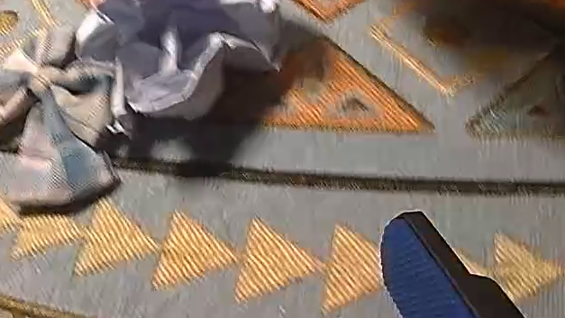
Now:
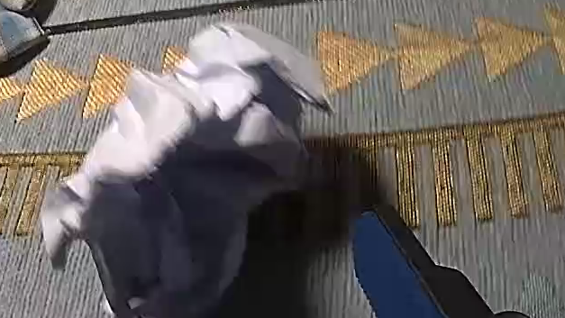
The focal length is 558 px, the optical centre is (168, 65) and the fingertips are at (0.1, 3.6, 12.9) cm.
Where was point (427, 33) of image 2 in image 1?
[524, 251]
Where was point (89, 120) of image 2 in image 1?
[160, 293]
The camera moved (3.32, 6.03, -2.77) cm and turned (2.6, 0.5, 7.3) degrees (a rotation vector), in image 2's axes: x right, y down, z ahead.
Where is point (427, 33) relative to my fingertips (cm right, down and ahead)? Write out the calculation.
Match in image 1: (524, 251)
Lens distortion: too large to triangulate
Depth ≈ 16.7 cm
Right of the camera ≈ 8.4 cm
Down from the camera ≈ -1.0 cm
From the fingertips = (right, down, depth) - fingertips = (8.4, -1.0, 16.7) - (0.1, 3.6, 12.9) = (8.3, -4.6, 3.8) cm
Between the fingers? no
